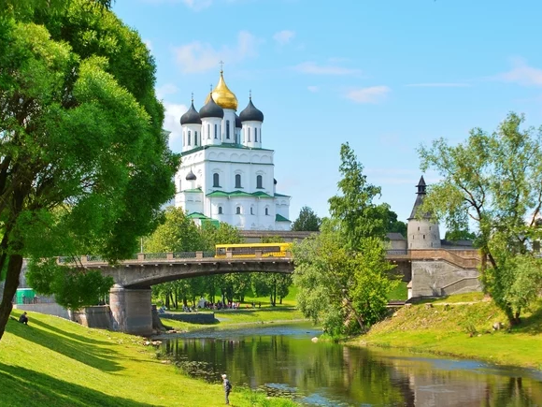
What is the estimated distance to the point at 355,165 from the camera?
69.2 meters

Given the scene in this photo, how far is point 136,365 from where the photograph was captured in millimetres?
42453

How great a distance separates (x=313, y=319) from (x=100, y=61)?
4405cm

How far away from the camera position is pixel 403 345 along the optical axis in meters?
56.4

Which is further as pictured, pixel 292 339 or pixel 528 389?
pixel 292 339

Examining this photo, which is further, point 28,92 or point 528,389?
point 528,389

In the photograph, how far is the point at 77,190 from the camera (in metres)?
22.2

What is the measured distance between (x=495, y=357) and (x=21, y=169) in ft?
106

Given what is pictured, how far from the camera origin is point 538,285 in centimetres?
5060

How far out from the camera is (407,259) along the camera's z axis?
229 ft

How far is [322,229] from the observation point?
69181mm

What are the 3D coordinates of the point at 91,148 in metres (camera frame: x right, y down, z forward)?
(-4.48, -1.37, 21.09)

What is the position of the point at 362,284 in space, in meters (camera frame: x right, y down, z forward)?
(6.76, 6.04, 63.06)

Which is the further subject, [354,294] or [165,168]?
[354,294]

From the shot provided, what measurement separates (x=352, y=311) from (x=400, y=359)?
650 inches

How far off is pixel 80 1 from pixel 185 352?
35801 millimetres

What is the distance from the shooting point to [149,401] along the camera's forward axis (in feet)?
90.8

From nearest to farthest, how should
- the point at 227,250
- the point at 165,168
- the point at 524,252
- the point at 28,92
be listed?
the point at 28,92 → the point at 165,168 → the point at 524,252 → the point at 227,250

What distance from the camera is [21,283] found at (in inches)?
2987

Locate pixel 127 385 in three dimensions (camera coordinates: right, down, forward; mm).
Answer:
(-5412, 6875, 31937)

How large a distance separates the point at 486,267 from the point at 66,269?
35.0 meters

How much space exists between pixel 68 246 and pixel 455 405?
17.7 m

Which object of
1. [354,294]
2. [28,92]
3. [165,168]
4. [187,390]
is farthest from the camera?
[354,294]
